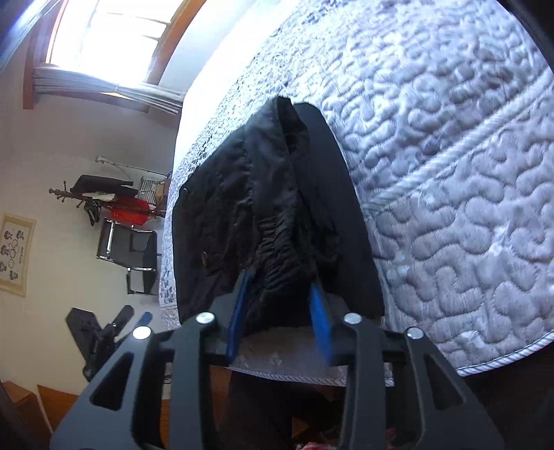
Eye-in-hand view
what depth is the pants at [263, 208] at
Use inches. 5.6 in.
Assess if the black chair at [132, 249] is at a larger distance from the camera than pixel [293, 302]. Yes.
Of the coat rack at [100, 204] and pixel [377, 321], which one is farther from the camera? The coat rack at [100, 204].
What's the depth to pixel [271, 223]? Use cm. 13.8 cm.
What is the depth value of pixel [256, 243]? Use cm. 14.8 cm.
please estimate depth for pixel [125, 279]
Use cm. 185.9 cm.
